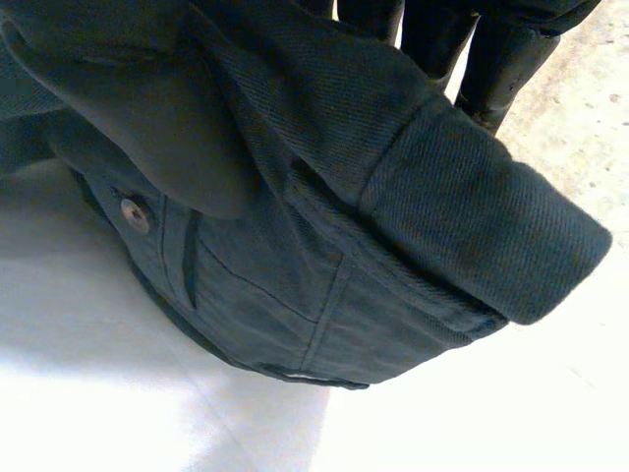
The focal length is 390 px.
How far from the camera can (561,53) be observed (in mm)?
572

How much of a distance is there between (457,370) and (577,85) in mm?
462

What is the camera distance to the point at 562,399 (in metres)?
0.473

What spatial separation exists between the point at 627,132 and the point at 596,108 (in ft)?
0.172

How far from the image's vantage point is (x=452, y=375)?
388 mm

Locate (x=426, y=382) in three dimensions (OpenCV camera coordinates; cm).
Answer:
(10.5, 13.6, 35.3)

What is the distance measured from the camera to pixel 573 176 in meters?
0.574

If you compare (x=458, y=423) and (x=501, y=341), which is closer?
(x=458, y=423)

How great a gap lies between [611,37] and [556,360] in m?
0.472

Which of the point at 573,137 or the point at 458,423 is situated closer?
the point at 458,423

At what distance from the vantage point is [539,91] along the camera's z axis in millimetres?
592

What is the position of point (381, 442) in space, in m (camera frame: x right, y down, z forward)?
(0.049, 0.146, 0.268)

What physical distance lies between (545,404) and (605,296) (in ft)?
0.716

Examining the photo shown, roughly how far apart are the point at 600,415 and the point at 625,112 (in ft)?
1.344

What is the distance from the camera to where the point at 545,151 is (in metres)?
0.592

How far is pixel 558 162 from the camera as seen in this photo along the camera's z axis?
0.583 m

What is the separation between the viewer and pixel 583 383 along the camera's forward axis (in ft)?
1.828

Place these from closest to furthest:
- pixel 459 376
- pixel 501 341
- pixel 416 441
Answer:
pixel 416 441 → pixel 459 376 → pixel 501 341

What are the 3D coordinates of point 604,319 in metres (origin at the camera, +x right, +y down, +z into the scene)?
(0.425, 0.125, 0.554)

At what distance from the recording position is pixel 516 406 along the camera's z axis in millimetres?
401

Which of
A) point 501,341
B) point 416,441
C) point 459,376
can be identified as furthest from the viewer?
point 501,341

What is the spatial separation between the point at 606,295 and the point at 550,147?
0.231m
